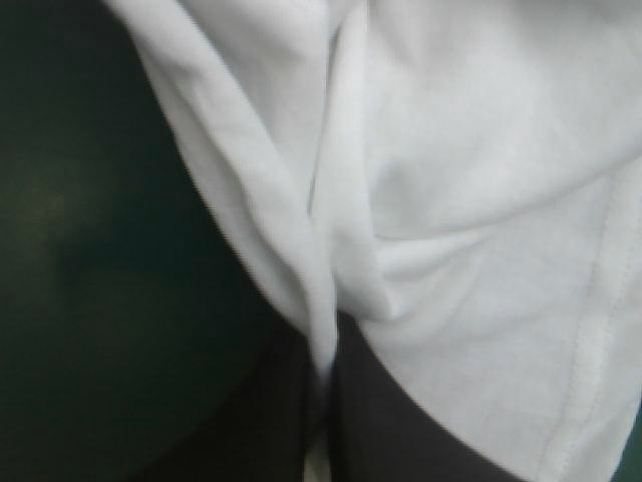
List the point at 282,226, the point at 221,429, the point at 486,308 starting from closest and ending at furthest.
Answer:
the point at 221,429
the point at 282,226
the point at 486,308

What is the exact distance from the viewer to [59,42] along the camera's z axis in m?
0.091

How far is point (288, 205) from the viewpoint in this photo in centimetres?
9.4

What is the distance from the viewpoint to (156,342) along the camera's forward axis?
0.365 ft

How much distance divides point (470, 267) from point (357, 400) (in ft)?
0.176

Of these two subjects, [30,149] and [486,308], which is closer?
[30,149]

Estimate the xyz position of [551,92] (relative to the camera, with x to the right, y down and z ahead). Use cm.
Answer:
(5.1, -2.7, 10.9)

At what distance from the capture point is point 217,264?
0.353 ft

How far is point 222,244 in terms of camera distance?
106mm

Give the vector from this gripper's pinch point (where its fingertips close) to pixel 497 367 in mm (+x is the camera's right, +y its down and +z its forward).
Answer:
(44, 7, 8)

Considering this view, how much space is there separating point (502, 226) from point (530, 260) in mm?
14

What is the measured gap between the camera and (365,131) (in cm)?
10.4

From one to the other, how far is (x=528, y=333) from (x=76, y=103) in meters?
0.117

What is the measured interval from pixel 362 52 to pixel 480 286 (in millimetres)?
63

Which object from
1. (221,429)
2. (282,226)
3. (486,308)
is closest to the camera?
(221,429)

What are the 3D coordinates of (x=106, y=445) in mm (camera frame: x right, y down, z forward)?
(-50, 55, 119)

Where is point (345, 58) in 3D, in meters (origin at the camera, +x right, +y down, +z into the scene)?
(0.006, -0.031, 0.099)

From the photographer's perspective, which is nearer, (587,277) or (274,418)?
(274,418)

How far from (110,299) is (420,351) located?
7.2 cm

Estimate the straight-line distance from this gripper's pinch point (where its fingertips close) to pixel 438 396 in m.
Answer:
0.033

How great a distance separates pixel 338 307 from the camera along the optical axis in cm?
11.2

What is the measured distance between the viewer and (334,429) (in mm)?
93

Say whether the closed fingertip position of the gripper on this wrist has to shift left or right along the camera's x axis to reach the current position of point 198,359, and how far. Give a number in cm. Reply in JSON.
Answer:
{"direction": "left", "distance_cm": 2.9}

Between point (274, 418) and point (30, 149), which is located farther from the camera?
point (30, 149)

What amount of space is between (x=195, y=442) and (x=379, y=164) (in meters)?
0.063

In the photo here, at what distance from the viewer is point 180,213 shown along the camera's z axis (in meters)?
0.103
